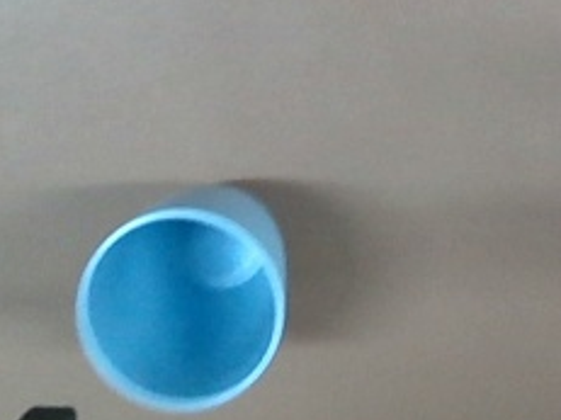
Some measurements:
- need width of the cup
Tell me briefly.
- Probably around 83 mm.
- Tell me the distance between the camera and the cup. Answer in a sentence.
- The cup sits about 439 mm away.
